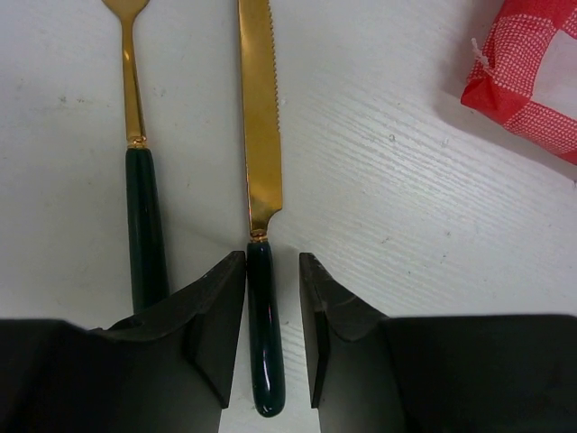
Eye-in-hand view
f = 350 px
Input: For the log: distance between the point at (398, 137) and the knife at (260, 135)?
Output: 6 centimetres
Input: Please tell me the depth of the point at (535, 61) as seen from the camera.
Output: 13 centimetres
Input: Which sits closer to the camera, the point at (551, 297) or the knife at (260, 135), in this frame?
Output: the knife at (260, 135)
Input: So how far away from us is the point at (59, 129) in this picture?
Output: 14 centimetres
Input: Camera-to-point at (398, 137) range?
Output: 15 centimetres
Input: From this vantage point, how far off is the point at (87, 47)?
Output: 14 centimetres
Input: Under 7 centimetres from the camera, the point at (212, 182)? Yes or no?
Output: no
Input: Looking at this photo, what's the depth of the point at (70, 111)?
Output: 14 centimetres
